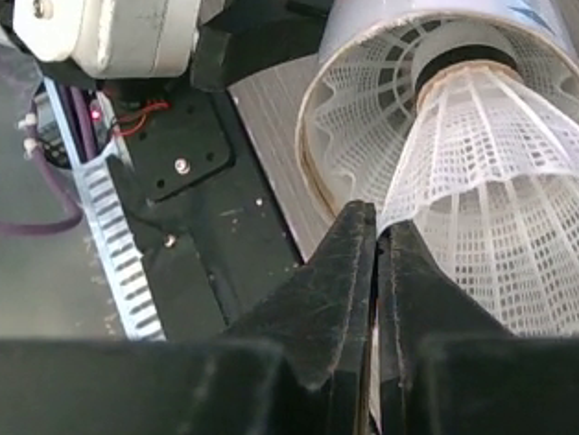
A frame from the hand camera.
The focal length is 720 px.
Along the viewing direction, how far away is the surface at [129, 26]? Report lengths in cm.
16.3 cm
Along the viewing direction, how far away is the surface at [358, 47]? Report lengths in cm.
15.6 cm
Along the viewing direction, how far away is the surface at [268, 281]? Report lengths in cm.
49.0 cm
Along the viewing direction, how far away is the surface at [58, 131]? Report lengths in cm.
56.8 cm
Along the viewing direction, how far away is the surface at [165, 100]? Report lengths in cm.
53.2 cm
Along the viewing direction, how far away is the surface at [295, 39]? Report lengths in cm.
25.0 cm
